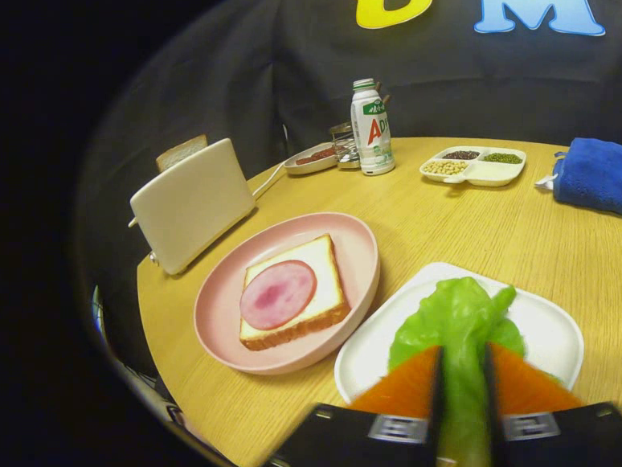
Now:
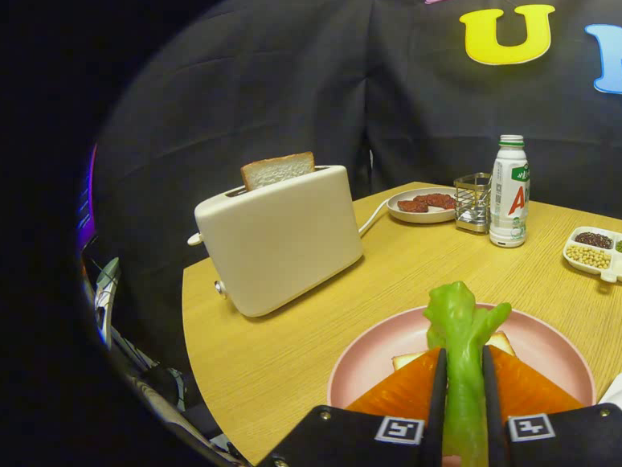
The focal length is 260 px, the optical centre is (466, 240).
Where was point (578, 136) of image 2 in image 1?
[458, 73]
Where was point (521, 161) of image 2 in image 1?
[372, 98]
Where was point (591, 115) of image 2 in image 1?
[473, 54]
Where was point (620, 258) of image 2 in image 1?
[481, 165]
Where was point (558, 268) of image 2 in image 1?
[417, 183]
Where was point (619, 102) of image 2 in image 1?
[501, 39]
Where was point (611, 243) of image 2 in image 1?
[478, 156]
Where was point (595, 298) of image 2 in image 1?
[442, 202]
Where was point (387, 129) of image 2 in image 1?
[294, 101]
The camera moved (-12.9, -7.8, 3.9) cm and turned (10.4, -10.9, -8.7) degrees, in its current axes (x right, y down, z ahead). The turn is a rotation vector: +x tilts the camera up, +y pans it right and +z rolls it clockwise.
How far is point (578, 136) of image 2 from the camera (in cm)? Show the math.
In image 1: (458, 73)
Lens distortion: too large to triangulate
Estimated depth ≈ 56.0 cm
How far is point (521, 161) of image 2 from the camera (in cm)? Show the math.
In image 1: (372, 98)
Lens distortion: too large to triangulate
Estimated depth ≈ 37.1 cm
